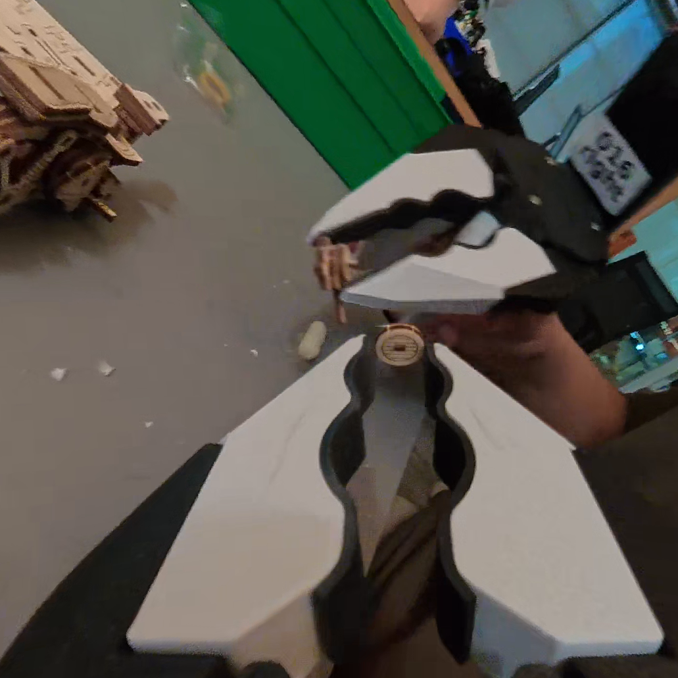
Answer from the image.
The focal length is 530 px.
Which is farther out, the point at x=152, y=152 or the point at x=542, y=260?

the point at x=152, y=152

Estimate the distance between the camera and the point at x=22, y=185. Use centimeters.

16.5 cm

The point at x=129, y=486 and the point at x=538, y=350: which is further from the camera?

the point at x=538, y=350

Estimate the true distance between the point at x=152, y=152 and the point at x=325, y=239. Use centimeters.

12.9 cm

Range to the point at x=325, y=239 in centimeters?

18.4 cm

What's the distance from my viewpoint to the point at x=329, y=630 in centimeters?

6.8 cm

Tell me the distance between the point at x=329, y=630 and the point at x=129, y=486. Use centimeters.

10.5 cm

